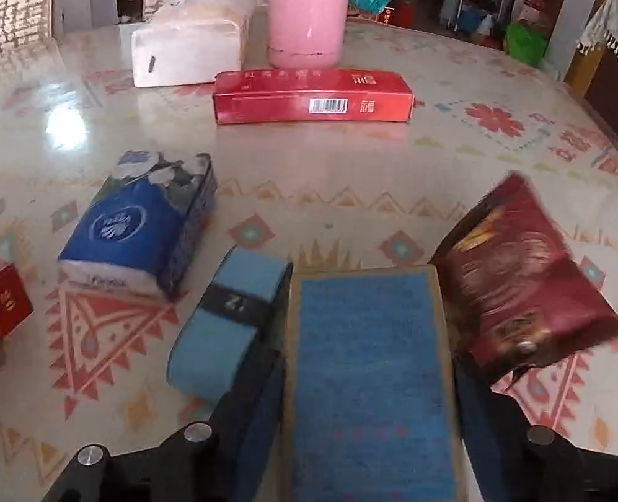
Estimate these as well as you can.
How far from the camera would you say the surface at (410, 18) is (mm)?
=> I'd estimate 2638 mm.
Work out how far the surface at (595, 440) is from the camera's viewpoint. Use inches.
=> Depth: 4 in.
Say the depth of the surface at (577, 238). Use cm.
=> 19 cm.
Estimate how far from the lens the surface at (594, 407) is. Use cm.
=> Close to 12 cm.
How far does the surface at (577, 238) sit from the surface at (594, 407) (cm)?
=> Approximately 11 cm.
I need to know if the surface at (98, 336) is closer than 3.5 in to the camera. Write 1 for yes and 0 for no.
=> 0
